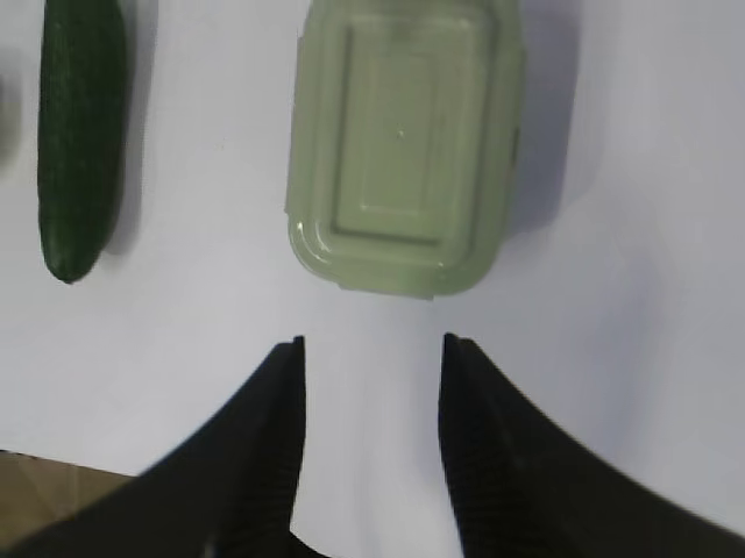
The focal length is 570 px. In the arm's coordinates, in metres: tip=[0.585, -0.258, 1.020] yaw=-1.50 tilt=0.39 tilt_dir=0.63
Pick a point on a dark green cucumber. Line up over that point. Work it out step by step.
Dark green cucumber: pixel (84, 49)
Spot straight below the gripper: (430, 282)
Error right in the image ≈ -0.190 m
Error up in the image ≈ 0.120 m
Image right, in the arm's axes = (cos(yaw), sin(yaw)) = (cos(-1.50), sin(-1.50)) = (0.071, -0.997)
Image up, in the arm's axes = (-sin(yaw), cos(yaw)) = (0.997, 0.071)
Move = error right · image right + error up · image up = -0.190 · (0.071, -0.997) + 0.120 · (0.997, 0.071) = (0.106, 0.198) m
Goal = tip + move = (0.585, -0.258) + (0.106, 0.198) = (0.691, -0.060) m
Distance to move = √(0.106² + 0.198²) = 0.225 m
Lined up before moving (within 0.02 m)? 0.225 ≥ 0.02, so no
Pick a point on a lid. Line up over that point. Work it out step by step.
Lid: pixel (410, 86)
Spot straight below the gripper: (430, 282)
Error right in the image ≈ -0.009 m
Error up in the image ≈ 0.088 m
Image right, in the arm's axes = (cos(yaw), sin(yaw)) = (cos(-1.50), sin(-1.50)) = (0.071, -0.997)
Image up, in the arm's axes = (-sin(yaw), cos(yaw)) = (0.997, 0.071)
Move = error right · image right + error up · image up = -0.009 · (0.071, -0.997) + 0.088 · (0.997, 0.071) = (0.087, 0.015) m
Goal = tip + move = (0.585, -0.258) + (0.087, 0.015) = (0.672, -0.243) m
Distance to move = √(0.087² + 0.015²) = 0.088 m
Lined up before moving (within 0.02 m)? 0.088 ≥ 0.02, so no
